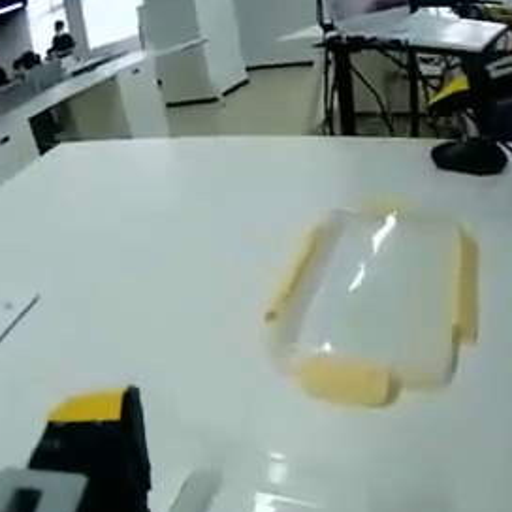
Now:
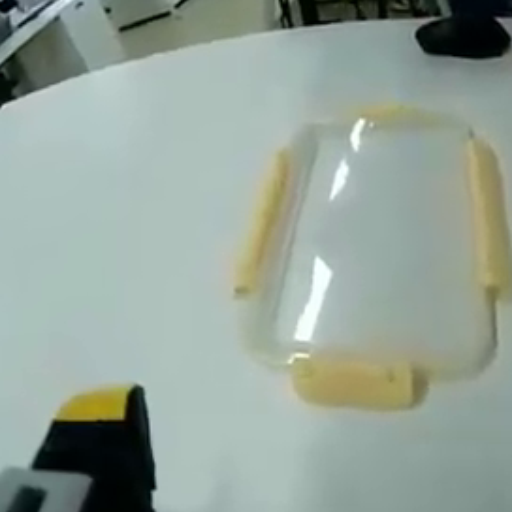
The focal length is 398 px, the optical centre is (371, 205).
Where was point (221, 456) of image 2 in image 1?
[232, 425]
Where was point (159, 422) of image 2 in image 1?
[185, 397]
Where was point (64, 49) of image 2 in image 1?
[115, 110]
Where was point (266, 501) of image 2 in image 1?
[261, 460]
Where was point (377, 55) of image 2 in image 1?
[400, 166]
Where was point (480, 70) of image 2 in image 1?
[477, 184]
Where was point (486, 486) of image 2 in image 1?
[436, 467]
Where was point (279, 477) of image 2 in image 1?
[276, 443]
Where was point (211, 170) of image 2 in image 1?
[258, 233]
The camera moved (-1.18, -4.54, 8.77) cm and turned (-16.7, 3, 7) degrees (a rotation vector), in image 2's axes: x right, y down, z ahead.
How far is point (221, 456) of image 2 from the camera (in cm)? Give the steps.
Same point in image 1: (232, 425)
Lens distortion: too large to triangulate
Depth by eye ≈ 17.0 cm
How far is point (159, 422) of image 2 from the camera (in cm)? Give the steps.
Same point in image 1: (185, 397)
Lens distortion: too large to triangulate
Depth by eye ≈ 18.4 cm
